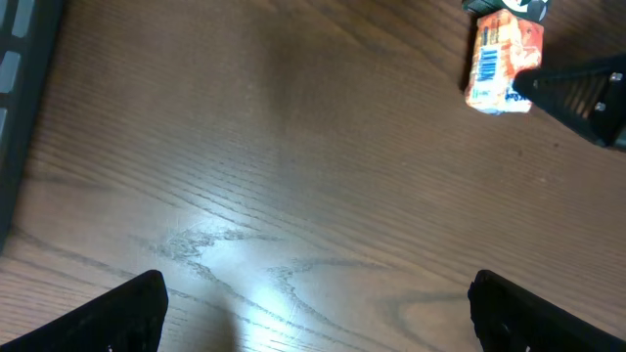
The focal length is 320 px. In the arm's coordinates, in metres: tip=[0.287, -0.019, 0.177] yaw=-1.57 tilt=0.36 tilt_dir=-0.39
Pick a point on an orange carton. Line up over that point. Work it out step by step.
Orange carton: pixel (510, 37)
Where the gripper would land: (282, 189)
Gap right in the picture: about 0.181 m
Gap up in the picture: about 0.128 m
Picture right, in the arm's axes = (cos(yaw), sin(yaw)) = (cos(-1.57), sin(-1.57)) = (0.001, -1.000)
Picture up, in the arm's axes = (-sin(yaw), cos(yaw)) = (1.000, 0.001)
Move = gap right * picture right + gap up * picture up = 0.181 * (0.001, -1.000) + 0.128 * (1.000, 0.001) = (0.128, -0.181) m
New position = tip + move = (0.287, -0.019) + (0.128, -0.181) = (0.415, -0.200) m
Distance to move = sqrt(0.128^2 + (-0.181)^2) = 0.222 m
Lined up before the move (within 0.02 m)? 0.222 >= 0.02, so no
